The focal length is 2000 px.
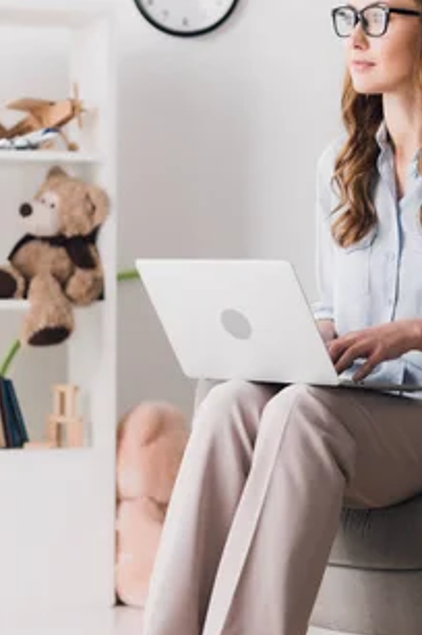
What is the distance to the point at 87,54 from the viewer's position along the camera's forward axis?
4.53m

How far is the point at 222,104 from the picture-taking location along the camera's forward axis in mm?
4807

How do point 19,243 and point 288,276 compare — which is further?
point 19,243

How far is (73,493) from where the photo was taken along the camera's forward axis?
14.3ft

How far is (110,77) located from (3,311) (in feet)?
2.19

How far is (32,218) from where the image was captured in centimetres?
434

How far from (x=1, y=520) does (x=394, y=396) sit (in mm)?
1970

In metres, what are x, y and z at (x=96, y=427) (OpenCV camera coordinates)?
(-0.25, 0.24, 4.40)

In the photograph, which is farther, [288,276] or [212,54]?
[212,54]

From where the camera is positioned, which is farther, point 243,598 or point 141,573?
point 141,573

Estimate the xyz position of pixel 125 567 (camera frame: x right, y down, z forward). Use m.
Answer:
(-0.19, 0.54, 4.35)

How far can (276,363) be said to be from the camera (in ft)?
7.88

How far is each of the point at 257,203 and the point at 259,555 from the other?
102 inches

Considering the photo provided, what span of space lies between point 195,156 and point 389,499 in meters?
2.42

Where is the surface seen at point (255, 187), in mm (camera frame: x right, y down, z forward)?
(107, -314, 4821)

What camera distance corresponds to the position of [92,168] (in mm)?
4495

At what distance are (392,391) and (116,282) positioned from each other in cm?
219

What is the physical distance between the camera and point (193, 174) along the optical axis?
479cm

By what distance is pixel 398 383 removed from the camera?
2.60 meters

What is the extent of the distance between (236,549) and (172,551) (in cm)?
9

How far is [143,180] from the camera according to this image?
15.7 feet
